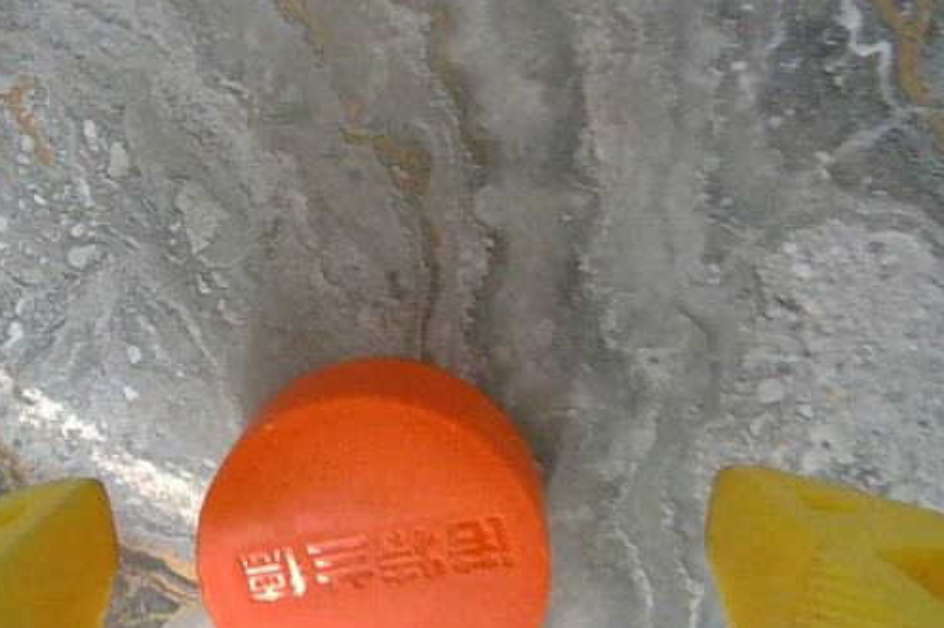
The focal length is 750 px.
gripper tip distance to the orange cap seen at column 372, row 531	0.010 metres
